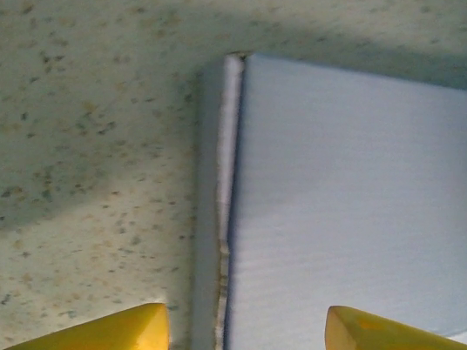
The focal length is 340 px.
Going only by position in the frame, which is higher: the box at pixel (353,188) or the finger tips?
the box at pixel (353,188)
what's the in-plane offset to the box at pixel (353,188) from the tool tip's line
right 4.4 centimetres, up 1.2 centimetres
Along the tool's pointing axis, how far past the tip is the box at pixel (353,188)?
around 6.2 centimetres
